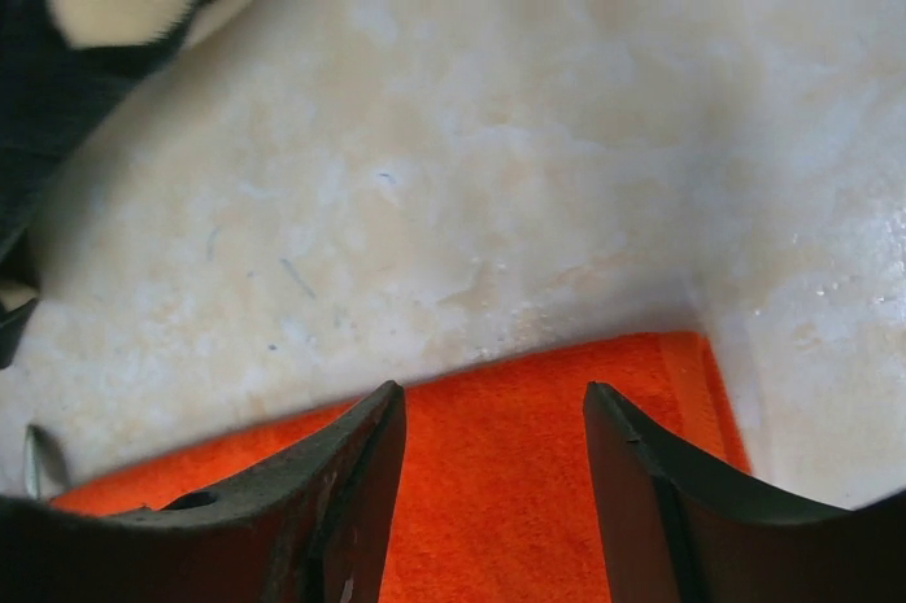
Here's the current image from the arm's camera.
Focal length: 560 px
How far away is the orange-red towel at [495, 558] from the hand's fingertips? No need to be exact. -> Approximately 4 inches
